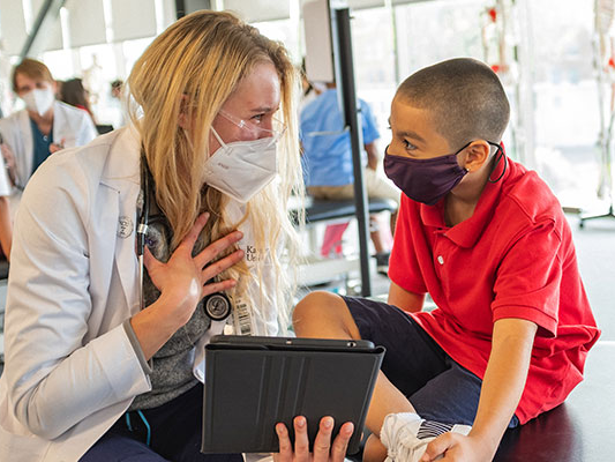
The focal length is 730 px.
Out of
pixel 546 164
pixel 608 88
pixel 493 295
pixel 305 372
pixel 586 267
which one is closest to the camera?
pixel 305 372

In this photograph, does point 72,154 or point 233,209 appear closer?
point 72,154

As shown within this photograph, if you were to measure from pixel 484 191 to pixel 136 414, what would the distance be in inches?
34.3

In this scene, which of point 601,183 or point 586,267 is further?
point 601,183

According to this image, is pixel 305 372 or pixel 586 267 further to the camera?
pixel 586 267

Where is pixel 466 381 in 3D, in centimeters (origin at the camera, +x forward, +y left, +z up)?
(156, -34, -32)

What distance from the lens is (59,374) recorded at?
125 cm

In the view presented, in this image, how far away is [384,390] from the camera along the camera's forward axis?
152 centimetres

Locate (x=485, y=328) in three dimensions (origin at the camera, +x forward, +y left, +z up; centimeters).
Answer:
(163, -39, -22)

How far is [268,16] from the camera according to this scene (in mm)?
7977

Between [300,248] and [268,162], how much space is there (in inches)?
10.0

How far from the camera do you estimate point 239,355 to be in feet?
3.84

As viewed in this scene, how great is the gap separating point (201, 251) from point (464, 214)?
1.95ft

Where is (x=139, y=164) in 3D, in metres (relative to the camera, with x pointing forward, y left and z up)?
(1.41, 0.32, 0.13)

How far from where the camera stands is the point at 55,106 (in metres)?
4.73

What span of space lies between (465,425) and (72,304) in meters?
0.78

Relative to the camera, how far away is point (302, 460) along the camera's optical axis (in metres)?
1.23

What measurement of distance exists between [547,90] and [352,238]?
2.86 meters

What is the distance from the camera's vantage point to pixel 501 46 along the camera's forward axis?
22.1 feet

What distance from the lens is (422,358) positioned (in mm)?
1727

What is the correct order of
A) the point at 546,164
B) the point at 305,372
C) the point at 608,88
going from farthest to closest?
the point at 546,164
the point at 608,88
the point at 305,372

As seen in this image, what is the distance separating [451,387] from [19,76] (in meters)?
4.04

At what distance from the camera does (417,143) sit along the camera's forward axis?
160 cm
